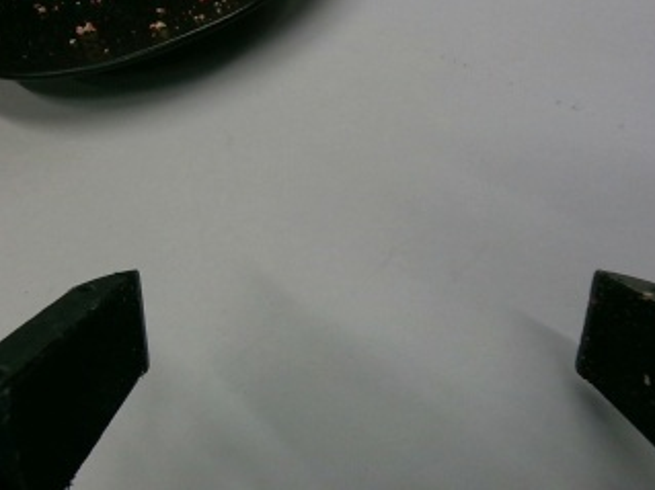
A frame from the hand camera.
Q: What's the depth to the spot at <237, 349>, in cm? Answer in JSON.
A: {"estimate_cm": 11.6}
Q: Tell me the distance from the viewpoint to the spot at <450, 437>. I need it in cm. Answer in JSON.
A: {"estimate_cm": 9.6}
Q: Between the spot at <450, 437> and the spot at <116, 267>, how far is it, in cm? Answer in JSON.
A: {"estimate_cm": 10.7}
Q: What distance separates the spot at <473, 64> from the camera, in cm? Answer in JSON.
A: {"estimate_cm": 16.2}
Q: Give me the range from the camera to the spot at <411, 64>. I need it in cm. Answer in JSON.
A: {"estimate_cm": 16.8}
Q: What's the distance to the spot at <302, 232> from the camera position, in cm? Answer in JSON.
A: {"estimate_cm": 13.3}
